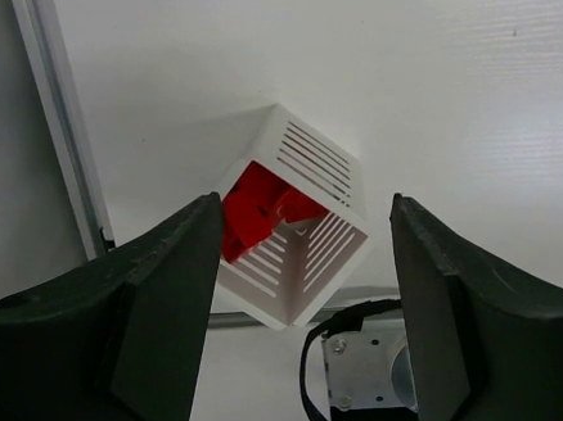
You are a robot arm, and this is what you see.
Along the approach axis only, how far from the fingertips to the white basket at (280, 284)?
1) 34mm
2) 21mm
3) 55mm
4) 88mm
3) 55mm
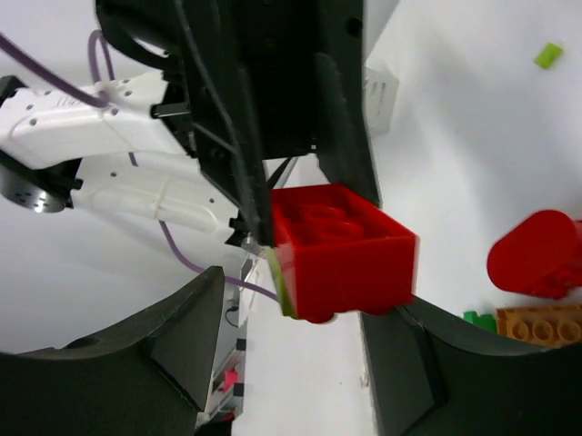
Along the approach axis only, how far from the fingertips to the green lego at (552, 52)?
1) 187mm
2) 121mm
1) 187mm
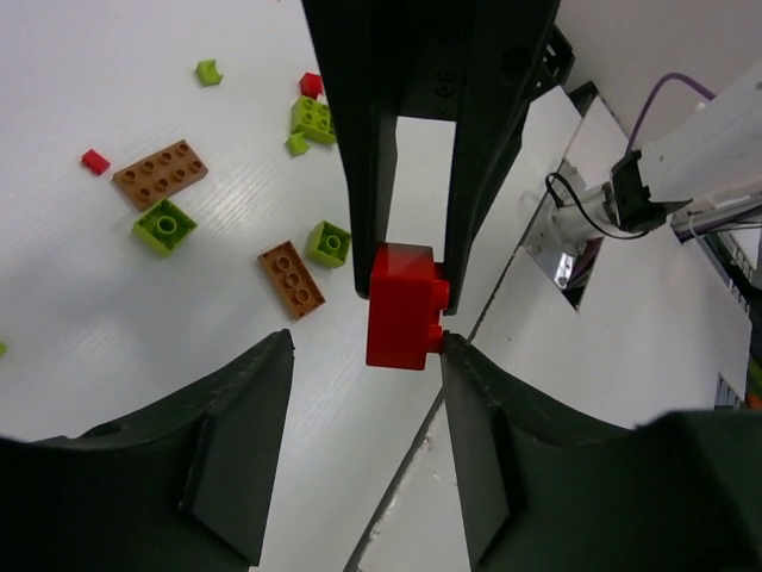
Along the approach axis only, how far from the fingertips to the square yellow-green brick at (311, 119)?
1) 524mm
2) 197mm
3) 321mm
3) 321mm
